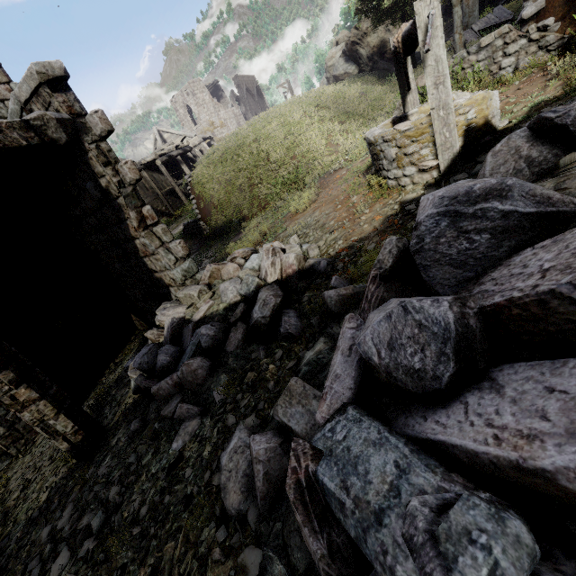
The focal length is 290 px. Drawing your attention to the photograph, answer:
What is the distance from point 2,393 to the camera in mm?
4055

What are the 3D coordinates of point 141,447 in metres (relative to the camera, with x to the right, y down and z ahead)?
(-2.01, 2.20, 3.96)

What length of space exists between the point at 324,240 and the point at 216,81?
145 ft

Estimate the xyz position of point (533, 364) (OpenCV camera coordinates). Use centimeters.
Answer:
(111, 34, 130)

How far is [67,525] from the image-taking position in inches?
143

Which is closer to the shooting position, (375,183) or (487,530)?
(487,530)

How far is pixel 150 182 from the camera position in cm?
2569

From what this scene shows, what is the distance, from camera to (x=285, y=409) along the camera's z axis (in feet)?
8.23

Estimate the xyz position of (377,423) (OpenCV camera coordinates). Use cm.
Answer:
(51, 78, 165)

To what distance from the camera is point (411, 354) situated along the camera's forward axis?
1597 millimetres

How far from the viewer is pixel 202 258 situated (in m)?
12.6

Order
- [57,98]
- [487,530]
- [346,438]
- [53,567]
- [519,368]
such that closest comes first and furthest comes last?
1. [487,530]
2. [519,368]
3. [346,438]
4. [53,567]
5. [57,98]

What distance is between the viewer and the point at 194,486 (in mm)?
2848

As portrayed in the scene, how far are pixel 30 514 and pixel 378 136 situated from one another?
26.5ft

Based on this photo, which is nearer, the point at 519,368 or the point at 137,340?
the point at 519,368

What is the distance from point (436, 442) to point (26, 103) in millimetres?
7637

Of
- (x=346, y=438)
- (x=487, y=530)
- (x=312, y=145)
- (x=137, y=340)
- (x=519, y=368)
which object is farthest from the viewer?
(x=312, y=145)

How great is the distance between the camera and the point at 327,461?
1609 millimetres

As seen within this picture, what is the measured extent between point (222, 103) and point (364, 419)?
49.1 m

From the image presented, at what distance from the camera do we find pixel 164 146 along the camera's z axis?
2772 cm

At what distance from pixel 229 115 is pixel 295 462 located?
1802 inches

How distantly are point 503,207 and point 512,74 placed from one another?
20.3ft

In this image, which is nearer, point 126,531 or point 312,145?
point 126,531
